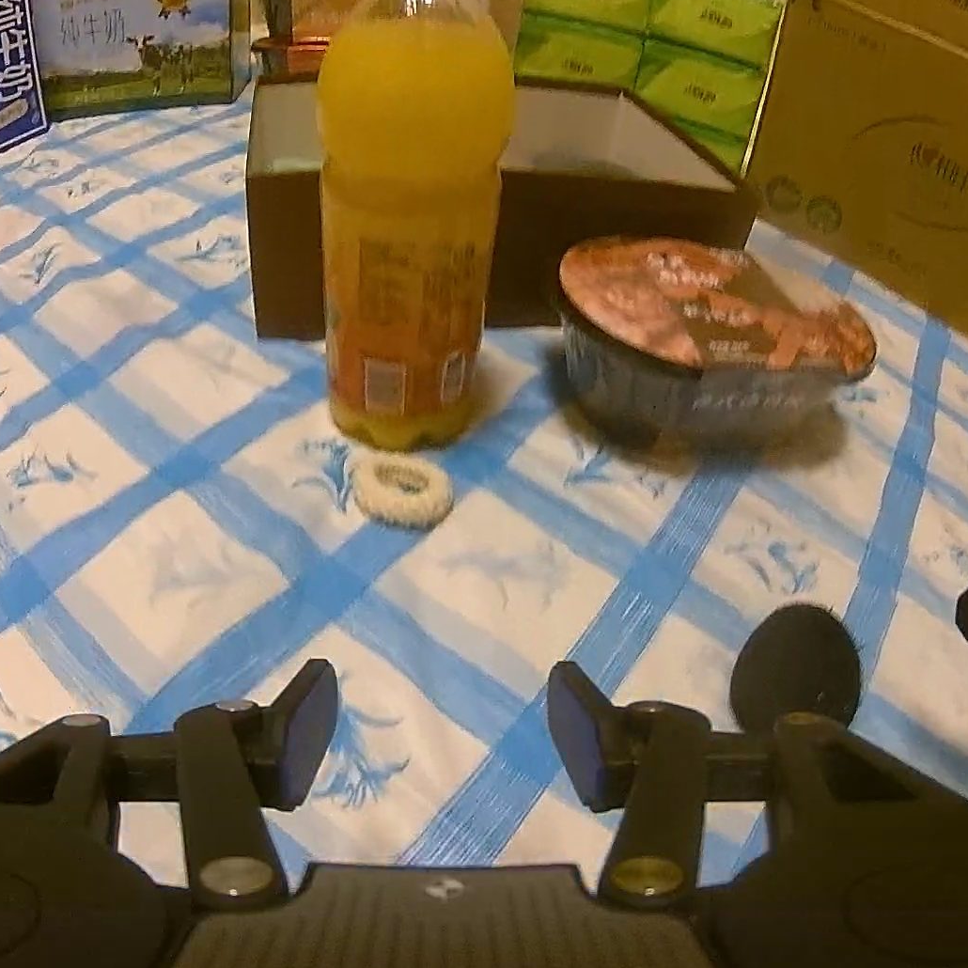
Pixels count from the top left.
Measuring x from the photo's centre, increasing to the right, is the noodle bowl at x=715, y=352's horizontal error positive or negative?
positive
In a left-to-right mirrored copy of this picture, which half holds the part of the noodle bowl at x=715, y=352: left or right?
left
